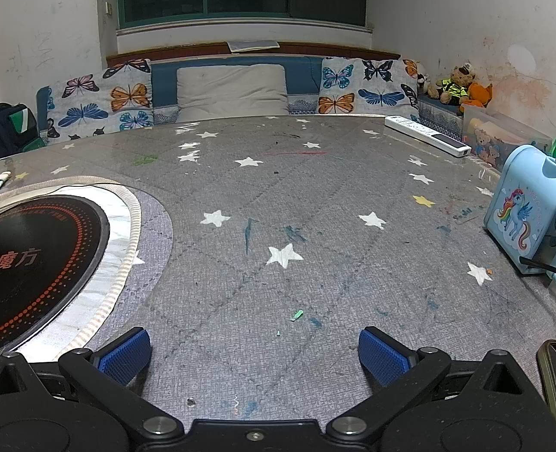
Say the depth of point (466,272).
Roughly 7.8 in from the viewpoint.
distance from camera to the black round cooktop at (5,277)?
7.1 in from the camera.
What's the depth to point (353,154)?
Point (353,154) sits about 15.1 in away.
Check if point (513,118) is closer to camera than point (151,337). Answer yes or no.
no
